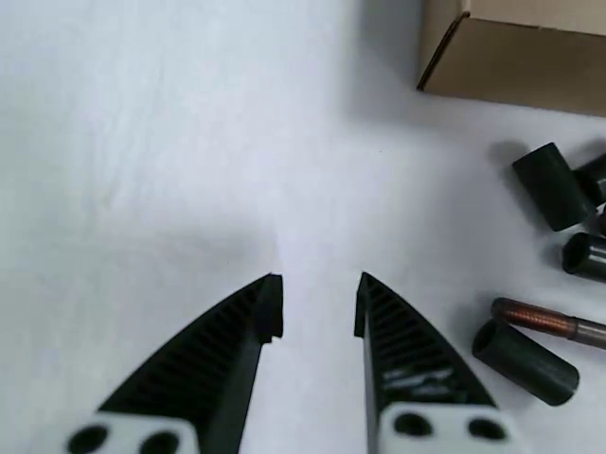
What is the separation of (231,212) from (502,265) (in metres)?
0.119

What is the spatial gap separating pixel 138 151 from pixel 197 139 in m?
0.026

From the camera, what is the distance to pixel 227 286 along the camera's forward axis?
0.179 m

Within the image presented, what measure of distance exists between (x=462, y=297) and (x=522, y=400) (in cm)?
4.6

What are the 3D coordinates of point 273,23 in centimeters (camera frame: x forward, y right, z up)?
(21.0, -1.5, 10.0)

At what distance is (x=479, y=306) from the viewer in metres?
0.180

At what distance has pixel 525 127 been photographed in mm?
201

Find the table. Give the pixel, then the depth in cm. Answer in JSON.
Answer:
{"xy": [142, 142], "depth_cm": 19.2}

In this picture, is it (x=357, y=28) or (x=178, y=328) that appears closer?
(x=178, y=328)

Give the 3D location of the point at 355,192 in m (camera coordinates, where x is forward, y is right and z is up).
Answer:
(0.190, 0.023, 0.015)

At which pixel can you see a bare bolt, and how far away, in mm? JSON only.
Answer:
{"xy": [543, 319], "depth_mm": 174}

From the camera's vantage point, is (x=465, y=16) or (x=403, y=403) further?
(x=465, y=16)

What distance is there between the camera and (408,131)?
7.82 inches

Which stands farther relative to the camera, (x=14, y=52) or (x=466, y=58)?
(x=14, y=52)

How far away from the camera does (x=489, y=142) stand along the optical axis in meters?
0.199

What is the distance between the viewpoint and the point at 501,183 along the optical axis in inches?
7.63

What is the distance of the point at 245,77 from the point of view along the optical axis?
0.202 metres

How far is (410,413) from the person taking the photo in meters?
0.076

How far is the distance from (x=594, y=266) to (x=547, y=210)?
0.028 m
